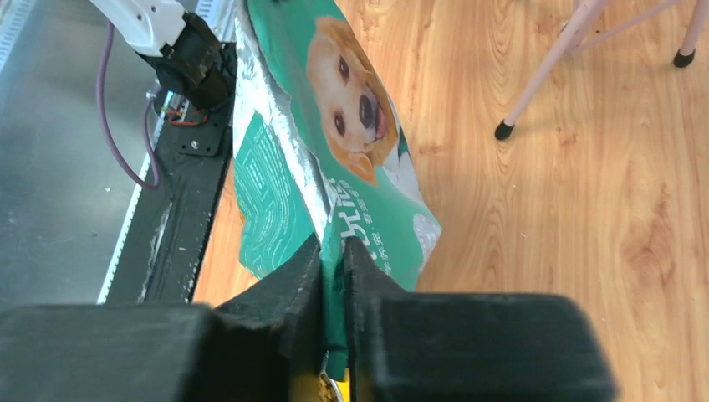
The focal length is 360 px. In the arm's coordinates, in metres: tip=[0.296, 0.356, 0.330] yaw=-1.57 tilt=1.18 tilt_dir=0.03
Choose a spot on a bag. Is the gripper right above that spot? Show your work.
Bag: pixel (328, 183)
Going straight down, the gripper lands at: (336, 242)
Gap right in the picture ~ 0.000 m
Gap up in the picture ~ 0.018 m
Picture right, in the arm's axes = (cos(yaw), sin(yaw)) = (cos(-1.57), sin(-1.57)) = (0.001, -1.000)
Picture up, in the arm's axes = (-sin(yaw), cos(yaw)) = (1.000, 0.001)
Move = gap right * picture right + gap up * picture up = 0.000 * (0.001, -1.000) + 0.018 * (1.000, 0.001) = (0.018, 0.000) m
Target = tip + move = (0.296, 0.356) + (0.018, 0.000) = (0.314, 0.356) m
Length of the move = sqrt(0.018**2 + 0.000**2) = 0.018 m
Lined up (within 0.02 m)? 0.018 < 0.02, so yes
